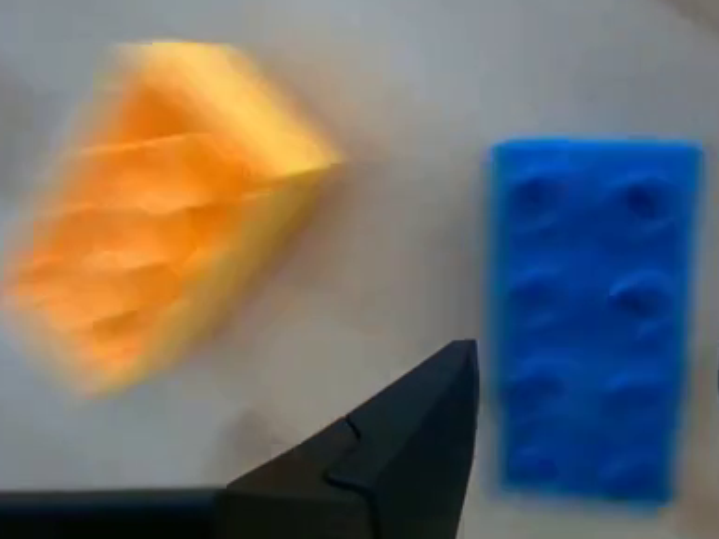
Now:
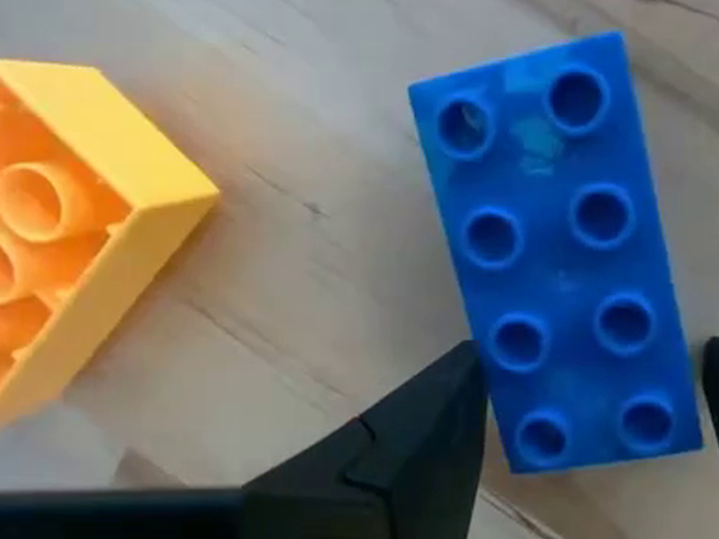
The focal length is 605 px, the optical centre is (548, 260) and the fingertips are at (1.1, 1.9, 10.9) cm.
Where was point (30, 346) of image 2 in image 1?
[165, 310]
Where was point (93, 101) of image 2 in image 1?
[231, 82]
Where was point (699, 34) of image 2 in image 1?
out of view
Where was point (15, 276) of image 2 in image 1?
[157, 242]
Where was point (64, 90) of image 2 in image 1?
[205, 72]
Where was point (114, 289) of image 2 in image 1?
[242, 256]
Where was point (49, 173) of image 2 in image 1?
[188, 148]
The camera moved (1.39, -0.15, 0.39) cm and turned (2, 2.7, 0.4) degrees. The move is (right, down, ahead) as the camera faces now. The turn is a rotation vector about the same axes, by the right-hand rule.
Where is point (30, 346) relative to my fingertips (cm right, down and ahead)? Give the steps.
Same point in image 1: (165, 310)
Lens distortion: small
With the camera's turn undone = (165, 310) rotated by (-2, -2.7, -0.4) degrees = (123, 336)
Disparity in x = 123 - 30 = 93 px
Pixels from centre = 123 - 548 = -425 px
Depth = (focal length * move right - pixels from centre * move ahead) / disparity = (605 * 1.39 - (-425) * 0.39) / 93 = (840.95 - (-165.75)) / 93 = 1006.7 / 93 = 10.8 cm
Right of the camera: about -9.4 cm
Down from the camera: about 1.6 cm
Offset = (right, down, depth) - fingertips = (-9.4, 1.6, 10.8) - (1.1, 1.9, 10.9) = (-10.5, -0.3, -0.1) cm
Between the fingers? no
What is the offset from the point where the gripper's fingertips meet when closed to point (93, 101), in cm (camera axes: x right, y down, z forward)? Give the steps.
Same point in image 1: (231, 82)
Lens distortion: small
With the camera's turn undone = (231, 82) rotated by (-2, -2.7, -0.4) degrees = (196, 103)
Disparity in x = 196 - 93 = 103 px
Pixels from centre = 196 - 548 = -352 px
Depth = (focal length * move right - pixels from centre * move ahead) / disparity = (605 * 1.39 - (-352) * 0.39) / 103 = (840.95 - (-137.28)) / 103 = 978.23 / 103 = 9.5 cm
Right of the camera: about -7.3 cm
Down from the camera: about -2.5 cm
Offset = (right, down, depth) - fingertips = (-7.3, -2.5, 9.5) - (1.1, 1.9, 10.9) = (-8.4, -4.4, -1.4) cm
Between the fingers? no
